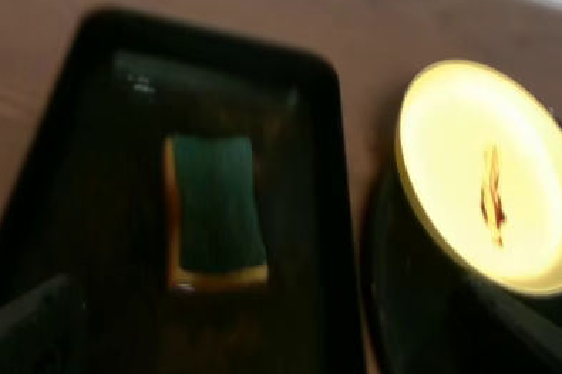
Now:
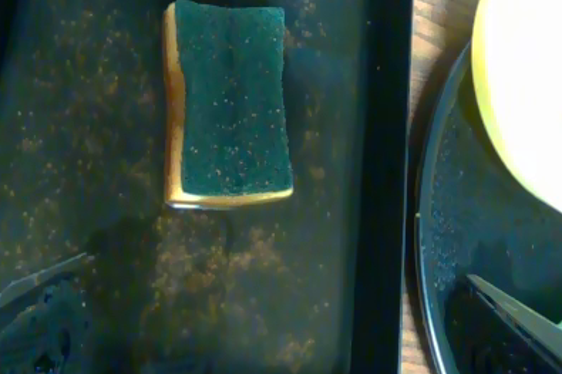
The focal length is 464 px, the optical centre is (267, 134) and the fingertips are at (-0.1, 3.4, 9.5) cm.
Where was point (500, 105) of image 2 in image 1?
[425, 201]
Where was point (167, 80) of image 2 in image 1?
[165, 195]
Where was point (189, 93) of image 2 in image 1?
[184, 199]
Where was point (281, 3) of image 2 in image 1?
[248, 135]
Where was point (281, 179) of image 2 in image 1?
[256, 259]
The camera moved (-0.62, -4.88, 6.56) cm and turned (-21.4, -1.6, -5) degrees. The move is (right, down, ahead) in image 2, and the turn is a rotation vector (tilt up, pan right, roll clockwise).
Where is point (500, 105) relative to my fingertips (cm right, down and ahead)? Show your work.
In image 1: (425, 201)
Lens distortion: small
Corrected for the turn = (425, 201) rotated by (21.4, 1.6, 5) degrees = (443, 40)
Parallax in y = 40 - 105 = -65 px
Pixels from centre = 40 - 134 = -94 px
Depth = (focal length · move down - pixels from centre · move ahead) / parallax = (464 · (-4.88) - (-94) · 6.56) / (-65) = (-2264.32 - (-616.64)) / (-65) = -1647.68 / (-65) = 25.3 cm
Right of the camera = (x - centre x) · depth / focal length = (500 - 267) · 25.3 / 464 = 12.7 cm
Down from the camera = (y - centre y) · depth / focal length = (105 - 134) · 25.3 / 464 = -1.6 cm
Offset = (right, down, depth) - fingertips = (12.7, -1.6, 25.3) - (-0.1, 3.4, 9.5) = (12.8, -5.0, 15.8) cm
Between the fingers? no
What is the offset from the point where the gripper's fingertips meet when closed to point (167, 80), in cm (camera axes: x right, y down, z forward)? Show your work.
In image 1: (165, 195)
Lens distortion: small
Corrected for the turn = (165, 195) rotated by (21.4, 1.6, 5) degrees = (179, 11)
Parallax in y = 11 - 80 = -69 px
Pixels from centre = 11 - 134 = -123 px
Depth = (focal length · move down - pixels from centre · move ahead) / parallax = (464 · (-4.88) - (-123) · 6.56) / (-69) = (-2264.32 - (-806.88)) / (-69) = -1457.44 / (-69) = 21.1 cm
Right of the camera = (x - centre x) · depth / focal length = (167 - 267) · 21.1 / 464 = -4.5 cm
Down from the camera = (y - centre y) · depth / focal length = (80 - 134) · 21.1 / 464 = -2.5 cm
Offset = (right, down, depth) - fingertips = (-4.5, -2.5, 21.1) - (-0.1, 3.4, 9.5) = (-4.4, -5.9, 11.6) cm
Between the fingers? no
